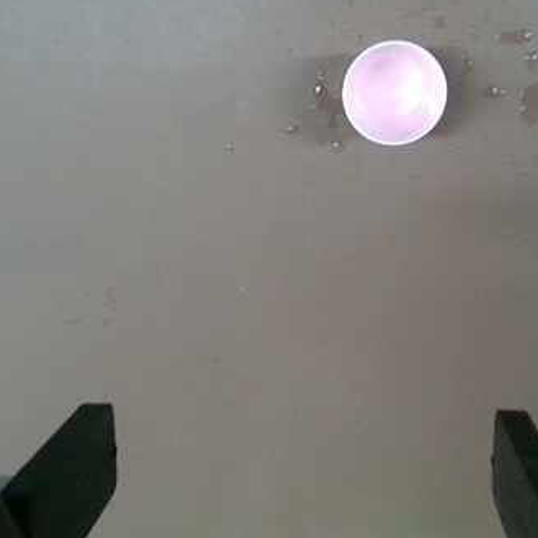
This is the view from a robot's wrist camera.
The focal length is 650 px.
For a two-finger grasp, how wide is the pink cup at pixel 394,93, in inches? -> 3.1
